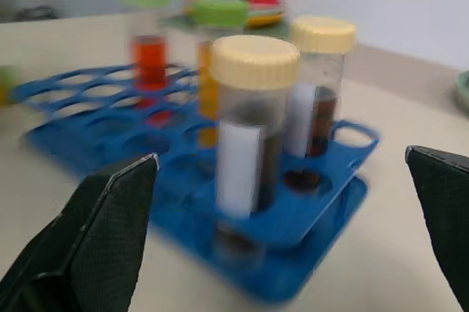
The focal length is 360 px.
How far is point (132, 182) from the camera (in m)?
0.082
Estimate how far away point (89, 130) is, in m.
0.225
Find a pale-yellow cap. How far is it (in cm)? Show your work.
Pixel: (247, 62)
Opposite edges: (212, 59), (298, 66)
Apparent size = √((298 − 212)² + (66 − 59)²) = 86 px
Physical size ≈ 3.3 cm
Depth = focal length × physical size ÷ apparent size = 360 × 3.3 ÷ 86 = 13.8 cm
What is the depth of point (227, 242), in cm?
17.7
